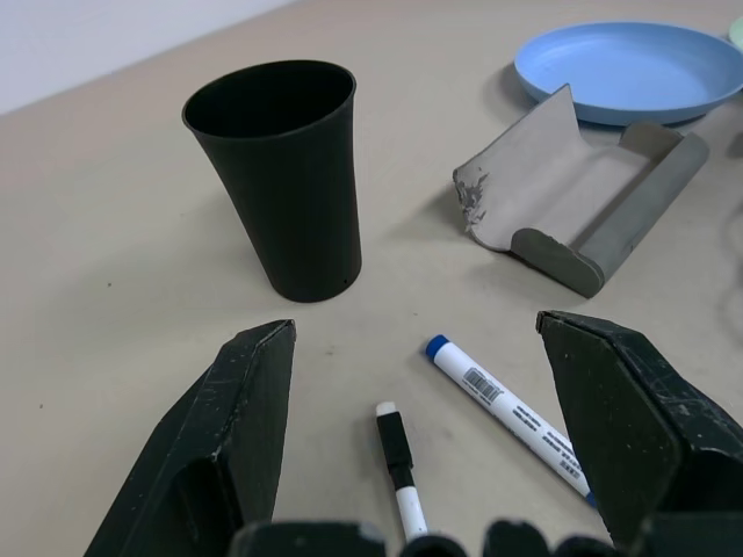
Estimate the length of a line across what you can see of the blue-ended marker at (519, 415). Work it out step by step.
Physical size ≈ 1.3 cm
Endpoints: (508, 428), (528, 406)
Size in pixels = √((528 − 508)² + (428 − 406)²) = 30 px
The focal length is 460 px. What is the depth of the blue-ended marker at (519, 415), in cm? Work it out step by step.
Distance = focal length × physical size / size in pixels = 460 × 1.3 / 30 = 19.9 cm
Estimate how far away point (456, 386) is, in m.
0.212
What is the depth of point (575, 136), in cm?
32.6
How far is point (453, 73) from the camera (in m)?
0.444
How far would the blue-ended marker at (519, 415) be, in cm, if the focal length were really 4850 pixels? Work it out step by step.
Distance = focal length × physical size / size in pixels = 4850 × 1.3 / 30 = 210.2 cm
